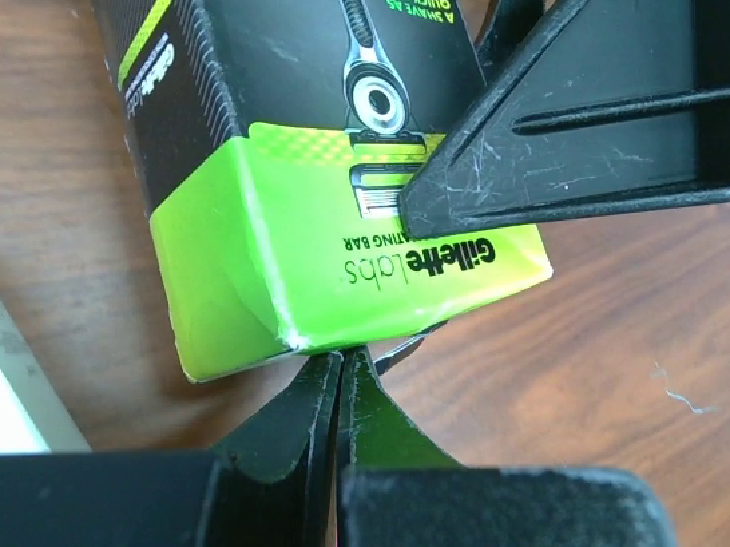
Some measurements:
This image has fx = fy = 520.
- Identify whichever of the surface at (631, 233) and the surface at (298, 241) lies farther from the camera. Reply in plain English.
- The surface at (631, 233) is deeper.
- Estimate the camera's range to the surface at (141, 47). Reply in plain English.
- Depth: 129mm.
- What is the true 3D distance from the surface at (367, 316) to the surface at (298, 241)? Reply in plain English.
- I get 22mm.
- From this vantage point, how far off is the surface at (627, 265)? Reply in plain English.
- 275mm or so.
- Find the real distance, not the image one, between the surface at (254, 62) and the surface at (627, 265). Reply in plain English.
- Just about 234mm.
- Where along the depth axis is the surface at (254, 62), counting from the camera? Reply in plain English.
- I'd estimate 115mm.
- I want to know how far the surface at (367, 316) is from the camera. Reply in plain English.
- Somewhere near 113mm.
